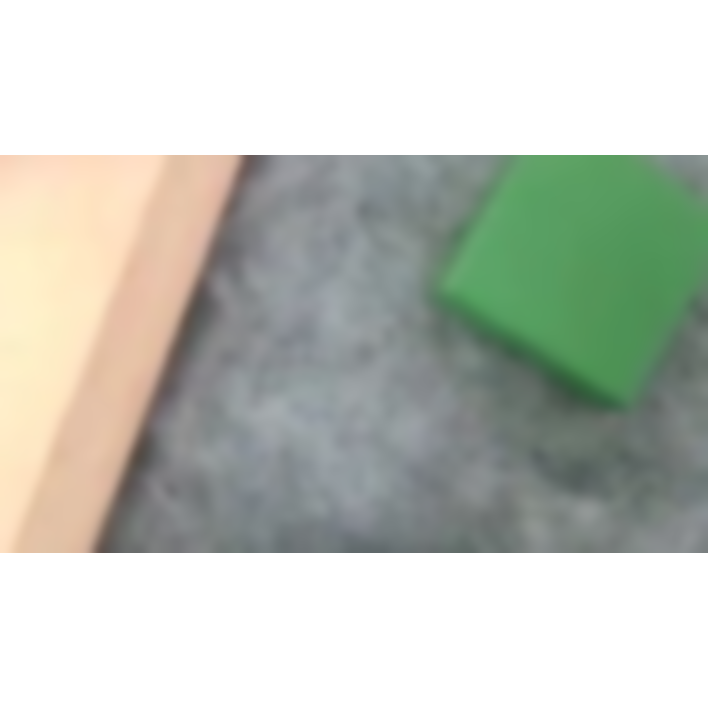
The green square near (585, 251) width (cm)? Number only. 3.6
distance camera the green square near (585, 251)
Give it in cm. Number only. 15.2
